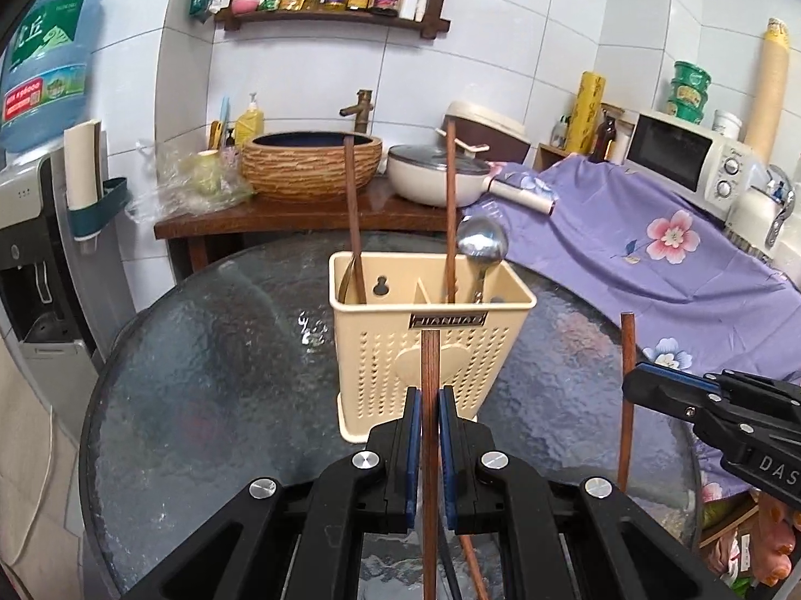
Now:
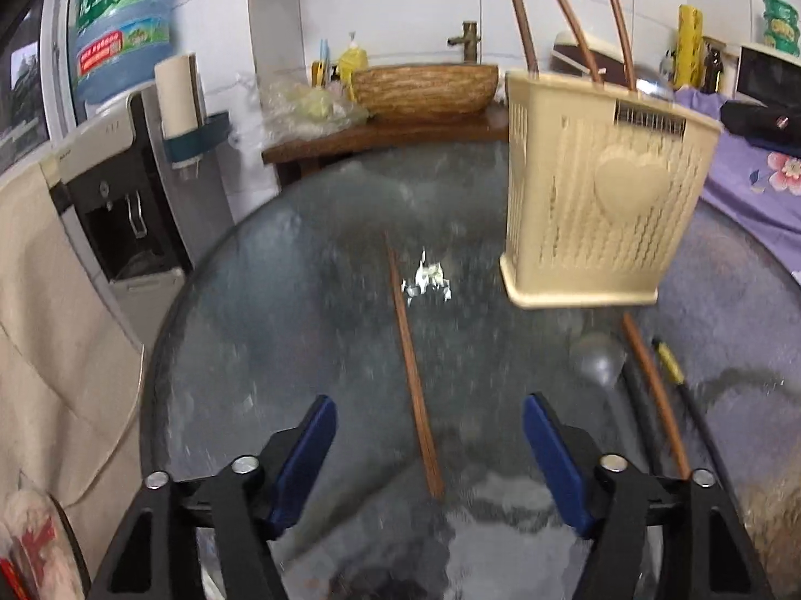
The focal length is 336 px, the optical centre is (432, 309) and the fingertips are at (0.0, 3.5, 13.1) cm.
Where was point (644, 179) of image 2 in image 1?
[443, 359]
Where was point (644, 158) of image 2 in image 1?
[442, 344]
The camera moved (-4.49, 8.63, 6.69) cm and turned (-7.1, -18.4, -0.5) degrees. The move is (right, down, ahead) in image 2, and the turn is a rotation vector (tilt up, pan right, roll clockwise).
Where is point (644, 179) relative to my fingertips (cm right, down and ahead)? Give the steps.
Match in image 1: (443, 359)
Lens distortion: too large to triangulate
Depth by eye ~ 16.3 cm
Right of the camera ~ 13.0 cm
Down from the camera ~ -8.0 cm
From the fingertips = (right, down, depth) - fingertips = (13.0, -8.0, 16.3) - (0.0, 3.5, 13.1) = (13.0, -11.5, 3.2) cm
Is that point where the fingertips would close? no
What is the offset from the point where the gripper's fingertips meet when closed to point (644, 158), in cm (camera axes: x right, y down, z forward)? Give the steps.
Match in image 1: (442, 344)
Lens distortion: too large to triangulate
Depth by eye ~ 15.4 cm
Right of the camera ~ 12.6 cm
Down from the camera ~ -9.0 cm
From the fingertips = (right, down, depth) - fingertips = (12.6, -9.0, 15.4) - (0.0, 3.5, 13.1) = (12.6, -12.5, 2.3) cm
Is that point where the fingertips would close? no
